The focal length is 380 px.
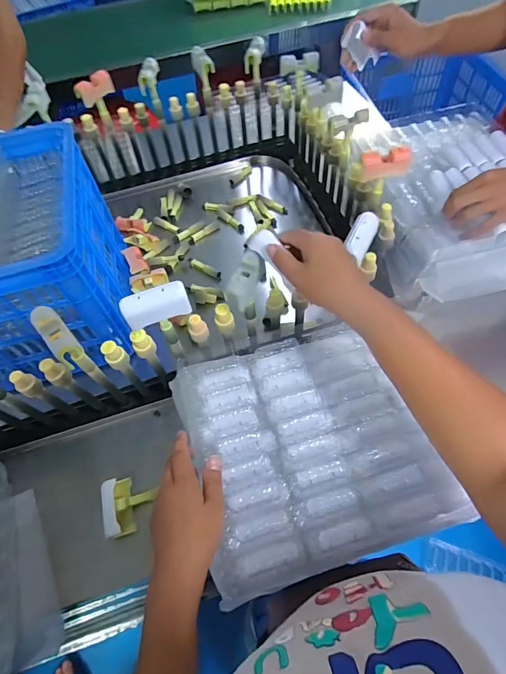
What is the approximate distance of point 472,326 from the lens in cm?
86.0

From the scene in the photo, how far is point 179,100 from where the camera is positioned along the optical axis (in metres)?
0.829

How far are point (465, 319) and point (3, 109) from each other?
1214 mm

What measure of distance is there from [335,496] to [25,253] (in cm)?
53.9

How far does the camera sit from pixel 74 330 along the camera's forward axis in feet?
1.973

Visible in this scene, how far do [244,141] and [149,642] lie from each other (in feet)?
3.234

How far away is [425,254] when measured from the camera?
2.065 feet

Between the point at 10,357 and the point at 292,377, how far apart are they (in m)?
0.472

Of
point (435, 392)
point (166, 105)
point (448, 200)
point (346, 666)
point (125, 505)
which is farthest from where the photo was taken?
point (166, 105)

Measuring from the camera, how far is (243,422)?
1.635 ft

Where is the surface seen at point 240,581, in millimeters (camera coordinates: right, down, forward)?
(-14, 262, 404)

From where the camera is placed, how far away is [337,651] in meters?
0.247

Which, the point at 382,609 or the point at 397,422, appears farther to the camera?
the point at 397,422

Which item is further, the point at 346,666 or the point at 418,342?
the point at 418,342

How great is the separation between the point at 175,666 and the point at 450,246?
64.7 centimetres

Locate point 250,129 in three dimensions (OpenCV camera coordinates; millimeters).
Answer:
(-5, -511, 928)

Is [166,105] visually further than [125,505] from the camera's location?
Yes

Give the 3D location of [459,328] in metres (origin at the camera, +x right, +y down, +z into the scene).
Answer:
(0.482, -0.019, 0.882)

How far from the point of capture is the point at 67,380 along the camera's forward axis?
505 mm

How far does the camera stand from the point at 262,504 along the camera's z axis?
441mm

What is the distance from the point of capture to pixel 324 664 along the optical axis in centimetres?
24.1

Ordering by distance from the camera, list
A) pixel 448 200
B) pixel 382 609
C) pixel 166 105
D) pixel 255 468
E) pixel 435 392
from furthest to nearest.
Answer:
1. pixel 166 105
2. pixel 448 200
3. pixel 255 468
4. pixel 435 392
5. pixel 382 609

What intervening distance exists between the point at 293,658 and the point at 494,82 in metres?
1.673
